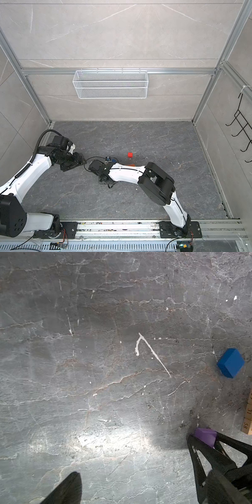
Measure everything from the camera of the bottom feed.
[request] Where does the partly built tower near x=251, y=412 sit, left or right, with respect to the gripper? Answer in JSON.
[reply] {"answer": "right"}
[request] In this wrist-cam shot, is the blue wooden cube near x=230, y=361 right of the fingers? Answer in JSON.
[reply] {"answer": true}
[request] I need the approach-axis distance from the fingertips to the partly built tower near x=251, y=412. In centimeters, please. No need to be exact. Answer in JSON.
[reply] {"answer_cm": 17}
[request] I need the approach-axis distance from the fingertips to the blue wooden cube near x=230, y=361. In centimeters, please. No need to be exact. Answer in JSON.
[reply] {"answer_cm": 17}
